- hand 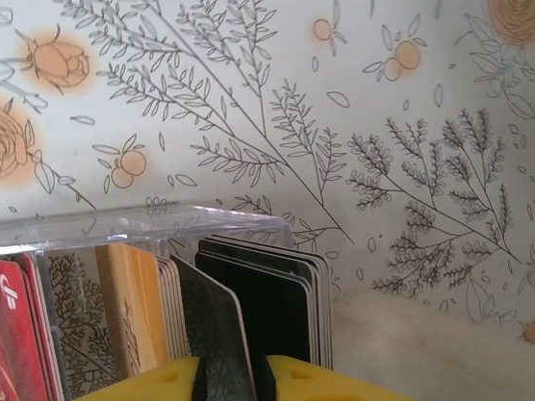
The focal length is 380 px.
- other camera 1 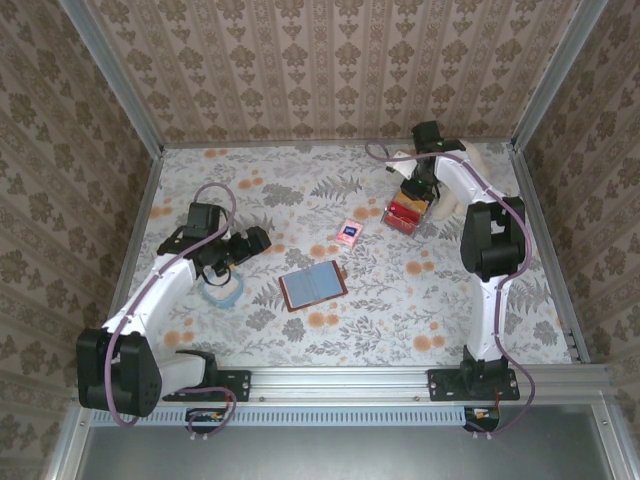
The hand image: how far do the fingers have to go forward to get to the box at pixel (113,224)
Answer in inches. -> 2.1
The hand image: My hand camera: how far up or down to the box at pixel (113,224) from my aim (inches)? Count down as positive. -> -0.7
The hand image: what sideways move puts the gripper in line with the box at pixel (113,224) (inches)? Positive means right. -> -1.7
